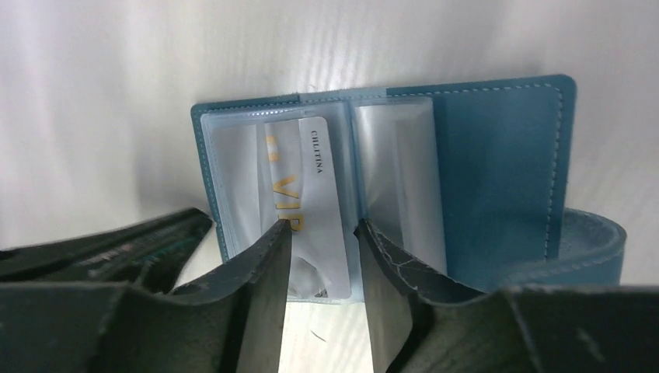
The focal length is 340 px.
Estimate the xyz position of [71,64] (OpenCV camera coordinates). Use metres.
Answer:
(-0.140, -0.068, 0.182)

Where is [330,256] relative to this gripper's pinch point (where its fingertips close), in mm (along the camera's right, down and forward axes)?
(3, 14, 4)

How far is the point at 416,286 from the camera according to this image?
77 mm

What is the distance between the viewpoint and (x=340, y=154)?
0.140m

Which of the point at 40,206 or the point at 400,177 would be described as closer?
the point at 400,177

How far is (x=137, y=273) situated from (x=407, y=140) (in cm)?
13.4

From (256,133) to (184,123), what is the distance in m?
0.049

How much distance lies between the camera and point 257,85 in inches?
6.03

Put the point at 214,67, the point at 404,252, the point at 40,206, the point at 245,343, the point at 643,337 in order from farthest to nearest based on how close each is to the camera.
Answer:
1. the point at 40,206
2. the point at 214,67
3. the point at 404,252
4. the point at 245,343
5. the point at 643,337

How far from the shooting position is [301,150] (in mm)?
142

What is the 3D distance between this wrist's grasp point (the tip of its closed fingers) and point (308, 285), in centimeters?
3.3

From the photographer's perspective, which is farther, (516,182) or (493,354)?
(516,182)

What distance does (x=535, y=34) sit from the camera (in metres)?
0.116

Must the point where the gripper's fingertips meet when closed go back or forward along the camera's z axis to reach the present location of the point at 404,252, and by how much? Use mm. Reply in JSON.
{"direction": "back", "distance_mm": 46}

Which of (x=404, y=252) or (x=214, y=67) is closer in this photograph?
(x=404, y=252)

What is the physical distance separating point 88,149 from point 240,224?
0.113 m

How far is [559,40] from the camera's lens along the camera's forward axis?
0.114 m

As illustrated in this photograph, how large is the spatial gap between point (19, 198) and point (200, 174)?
0.525 ft

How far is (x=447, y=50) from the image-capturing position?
0.413ft

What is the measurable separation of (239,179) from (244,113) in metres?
0.030

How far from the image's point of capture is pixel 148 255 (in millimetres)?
155

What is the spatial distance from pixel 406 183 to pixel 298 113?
5.3 cm

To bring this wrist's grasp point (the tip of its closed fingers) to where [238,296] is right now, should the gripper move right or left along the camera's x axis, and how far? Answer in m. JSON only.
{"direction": "left", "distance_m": 0.016}

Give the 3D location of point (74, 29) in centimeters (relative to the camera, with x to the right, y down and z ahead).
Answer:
(-13.2, -8.3, 17.4)

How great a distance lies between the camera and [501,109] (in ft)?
0.401

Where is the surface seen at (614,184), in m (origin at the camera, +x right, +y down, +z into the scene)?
(0.106, -0.001, 0.123)

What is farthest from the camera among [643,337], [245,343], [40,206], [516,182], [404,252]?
[40,206]
